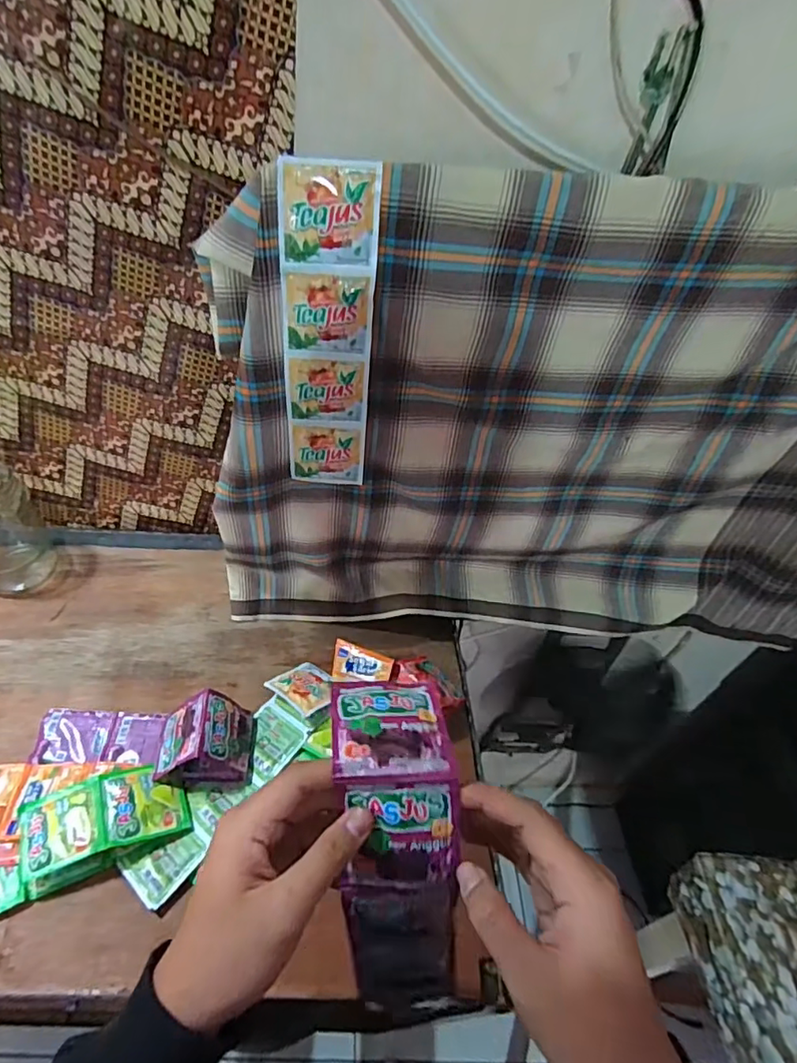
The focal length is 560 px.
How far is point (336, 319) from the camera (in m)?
0.47
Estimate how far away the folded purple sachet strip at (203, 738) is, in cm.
58.8
